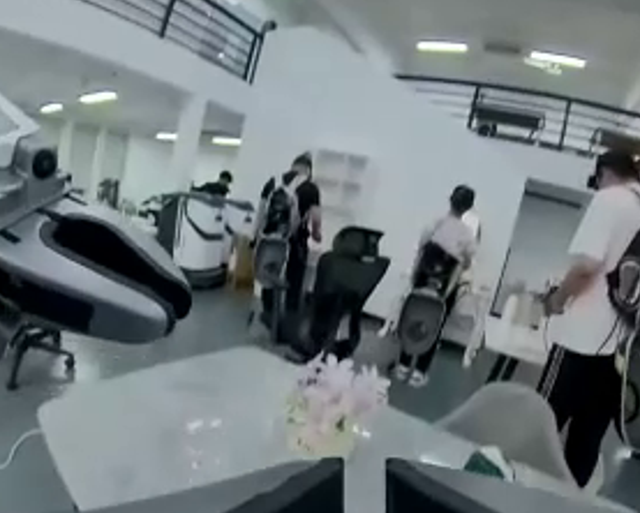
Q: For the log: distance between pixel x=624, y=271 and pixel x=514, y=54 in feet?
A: 23.2
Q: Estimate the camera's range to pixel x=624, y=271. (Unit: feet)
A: 3.3
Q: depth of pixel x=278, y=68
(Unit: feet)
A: 15.1
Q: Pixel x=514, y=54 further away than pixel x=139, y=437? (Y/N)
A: Y
